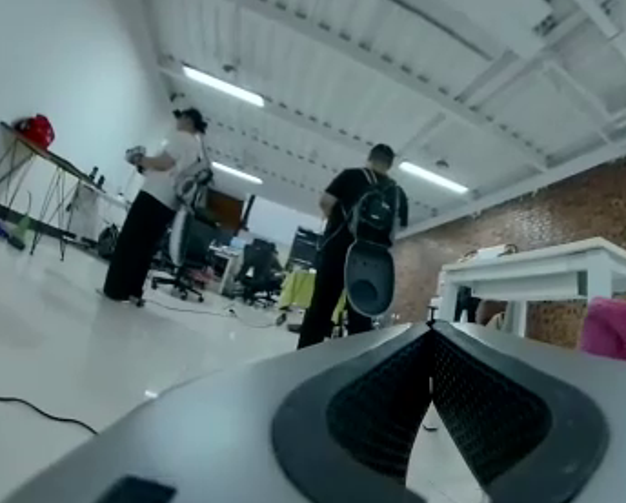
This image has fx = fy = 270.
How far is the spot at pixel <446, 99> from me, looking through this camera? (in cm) 243
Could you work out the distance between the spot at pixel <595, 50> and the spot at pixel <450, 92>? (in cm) 157
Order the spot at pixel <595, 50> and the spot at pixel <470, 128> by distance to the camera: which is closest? spot at pixel <595, 50>
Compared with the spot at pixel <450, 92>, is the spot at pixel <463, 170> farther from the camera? yes
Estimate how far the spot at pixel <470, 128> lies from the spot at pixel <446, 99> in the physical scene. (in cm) 62
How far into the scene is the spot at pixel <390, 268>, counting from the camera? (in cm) 159
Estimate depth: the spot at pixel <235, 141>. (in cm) 556
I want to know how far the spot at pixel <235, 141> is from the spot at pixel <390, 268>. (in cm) 502
